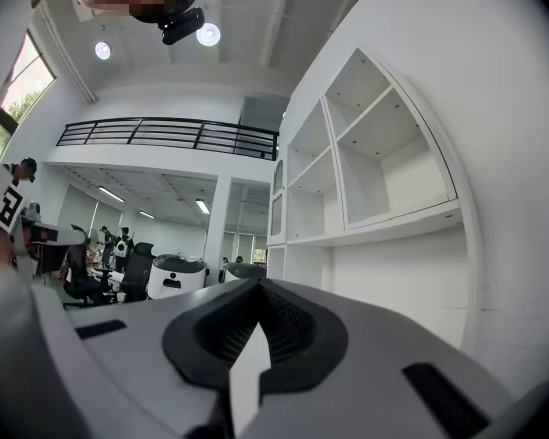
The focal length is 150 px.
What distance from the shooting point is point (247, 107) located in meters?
3.378

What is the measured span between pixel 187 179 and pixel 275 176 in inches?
103.06

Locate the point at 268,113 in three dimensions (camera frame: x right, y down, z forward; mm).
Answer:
(-108, -2888, 3583)

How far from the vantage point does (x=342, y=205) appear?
0.435 metres

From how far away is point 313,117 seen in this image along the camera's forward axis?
696 millimetres

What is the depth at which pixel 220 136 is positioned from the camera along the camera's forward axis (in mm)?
2602

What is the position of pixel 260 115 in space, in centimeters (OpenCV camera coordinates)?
(-33.5, -287.1, 363.4)

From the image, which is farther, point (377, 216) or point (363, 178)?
point (363, 178)

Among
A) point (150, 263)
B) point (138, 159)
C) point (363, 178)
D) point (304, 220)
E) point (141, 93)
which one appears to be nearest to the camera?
point (363, 178)

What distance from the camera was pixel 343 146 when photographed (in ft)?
1.578

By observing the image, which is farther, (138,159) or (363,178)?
(138,159)

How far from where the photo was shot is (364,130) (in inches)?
15.99

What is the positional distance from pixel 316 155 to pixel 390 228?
0.820m

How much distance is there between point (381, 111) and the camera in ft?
1.065

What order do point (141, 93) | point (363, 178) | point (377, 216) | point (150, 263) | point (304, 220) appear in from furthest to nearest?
point (141, 93) → point (150, 263) → point (304, 220) → point (363, 178) → point (377, 216)

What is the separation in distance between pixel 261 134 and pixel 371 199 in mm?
3000

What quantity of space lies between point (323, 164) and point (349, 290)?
617mm

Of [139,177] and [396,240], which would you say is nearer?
[396,240]

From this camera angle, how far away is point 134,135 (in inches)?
83.12

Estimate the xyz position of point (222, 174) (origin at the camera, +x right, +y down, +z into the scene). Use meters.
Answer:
(-0.819, -0.708, 2.253)

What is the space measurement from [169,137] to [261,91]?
2402mm

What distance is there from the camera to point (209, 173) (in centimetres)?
220.5

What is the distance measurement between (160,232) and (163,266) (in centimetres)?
577.9
